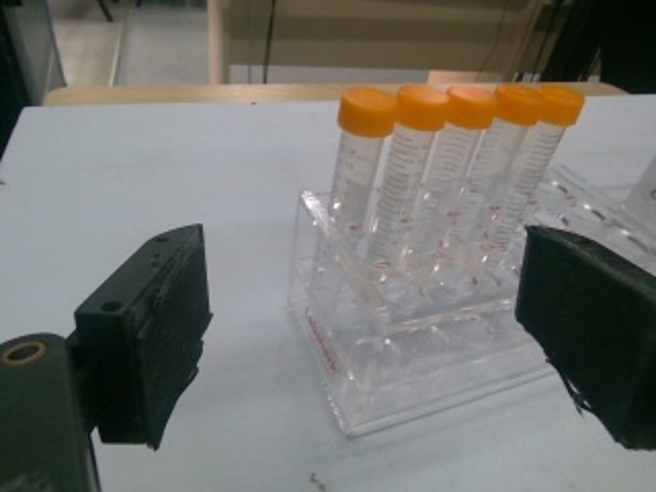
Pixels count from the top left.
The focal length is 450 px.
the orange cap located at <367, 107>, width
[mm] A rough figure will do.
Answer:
20 mm
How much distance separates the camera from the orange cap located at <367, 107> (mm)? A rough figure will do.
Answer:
154 mm
